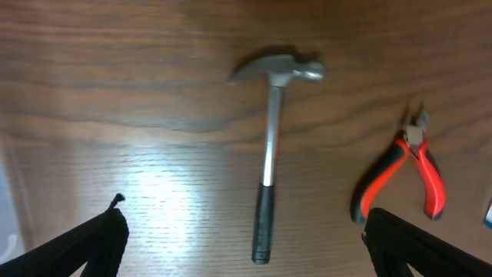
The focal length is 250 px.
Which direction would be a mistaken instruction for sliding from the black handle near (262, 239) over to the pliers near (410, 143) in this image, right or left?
Left.

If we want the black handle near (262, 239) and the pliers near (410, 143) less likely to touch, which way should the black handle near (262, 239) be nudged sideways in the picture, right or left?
Left.

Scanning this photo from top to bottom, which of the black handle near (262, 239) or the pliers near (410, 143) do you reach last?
The black handle.

